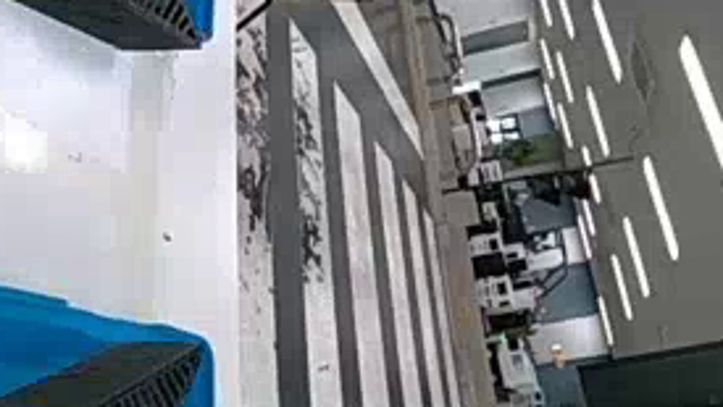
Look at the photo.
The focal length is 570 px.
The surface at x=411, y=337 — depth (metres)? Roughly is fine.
I'd say 4.74m.
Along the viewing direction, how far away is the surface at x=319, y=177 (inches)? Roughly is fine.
I'd say 133in.
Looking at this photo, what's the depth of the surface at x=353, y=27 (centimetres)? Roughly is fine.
Maybe 505cm.
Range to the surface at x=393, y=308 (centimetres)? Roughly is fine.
Roughly 432cm.
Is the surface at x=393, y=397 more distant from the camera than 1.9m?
Yes
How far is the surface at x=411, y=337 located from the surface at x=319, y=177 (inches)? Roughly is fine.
Approximately 78in.
